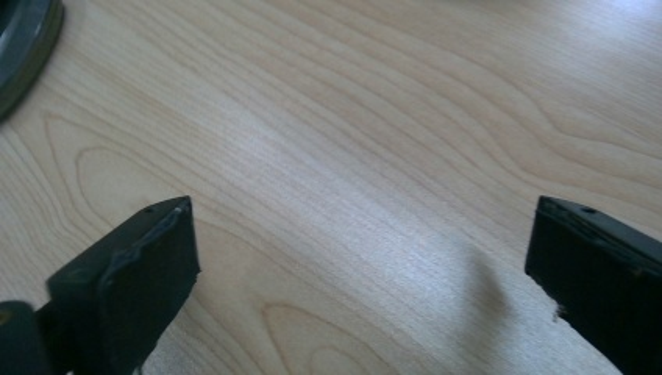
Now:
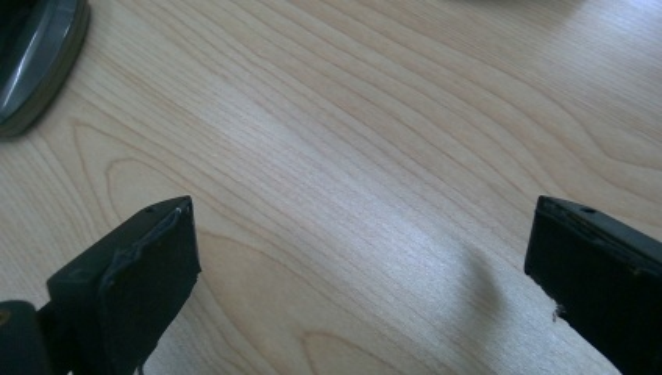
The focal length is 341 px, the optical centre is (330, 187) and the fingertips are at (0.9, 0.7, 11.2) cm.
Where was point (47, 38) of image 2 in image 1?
[17, 36]
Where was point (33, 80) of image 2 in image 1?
[3, 75]
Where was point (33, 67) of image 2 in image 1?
[2, 64]
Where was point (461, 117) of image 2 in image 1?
[451, 119]
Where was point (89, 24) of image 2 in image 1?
[63, 22]
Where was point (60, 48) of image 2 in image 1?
[31, 46]
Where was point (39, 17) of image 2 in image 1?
[9, 18]
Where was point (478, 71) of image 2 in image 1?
[464, 70]
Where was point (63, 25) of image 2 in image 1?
[33, 25]
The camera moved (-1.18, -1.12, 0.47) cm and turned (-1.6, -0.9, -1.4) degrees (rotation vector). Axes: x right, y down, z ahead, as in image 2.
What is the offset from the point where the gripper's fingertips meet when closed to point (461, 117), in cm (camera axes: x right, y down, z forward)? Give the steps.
Same point in image 1: (451, 119)
Lens distortion: small
Corrected for the turn = (451, 119) rotated by (1.6, 0.9, 1.4) degrees = (460, 112)
Parallax in y = 112 - 117 = -5 px, too small to triangulate
Estimated depth ≈ 13.6 cm
Right of the camera = (x - centre x) × depth / focal length = (461 - 330) × 13.6 / 341 = 5.2 cm
Down from the camera = (y - centre y) × depth / focal length = (117 - 187) × 13.6 / 341 = -2.8 cm
From the fingertips = (right, down, depth) - fingertips = (5.2, -2.8, 13.6) - (0.9, 0.7, 11.2) = (4.3, -3.5, 2.4) cm
Between the fingers? no
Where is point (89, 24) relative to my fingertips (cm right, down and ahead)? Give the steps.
Same point in image 1: (63, 22)
Lens distortion: small
Corrected for the turn = (63, 22) rotated by (1.6, 0.9, 1.4) degrees = (72, 6)
Parallax in y = 6 - 24 = -18 px
Pixels from centre = 6 - 187 = -181 px
Depth = (focal length × move down - pixels from centre × move ahead) / parallax = (341 × (-1.12) - (-181) × 0.47) / (-18) = (-381.92 - (-85.07)) / (-18) = -296.85 / (-18) = 16.5 cm
Right of the camera ≈ -11.8 cm
Down from the camera ≈ -8.0 cm
From the fingertips = (right, down, depth) - fingertips = (-11.8, -8.0, 16.5) - (0.9, 0.7, 11.2) = (-12.7, -8.7, 5.3) cm
Between the fingers? no
